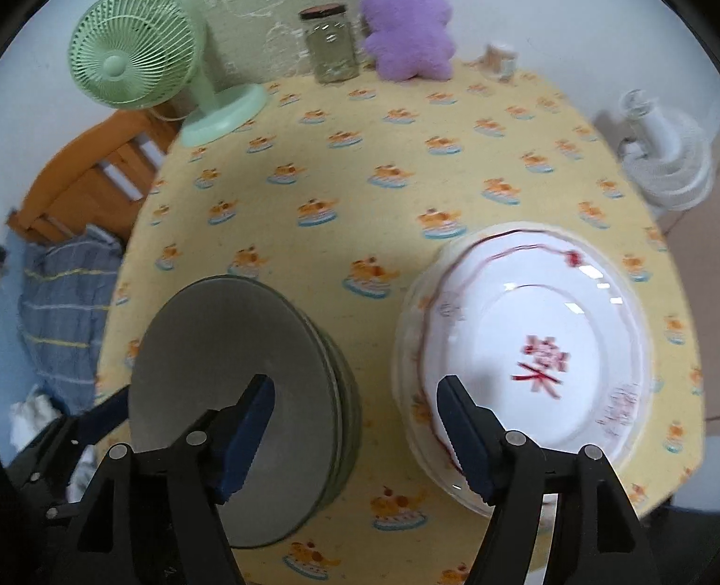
farther from camera: the surface at (211,468) than the white plate at (545,350)?
=> No.
farther from camera: the surface at (327,368) than the surface at (555,383)?
=> No.
farther from camera: the surface at (339,535) than the surface at (125,169)?
=> No.
farther from camera: the surface at (378,388) than the surface at (504,467)?
=> Yes.
I need the actual distance from the surface at (211,468) to the white plate at (545,350), not the on-screen one. Give it in cm.
=> 19.9
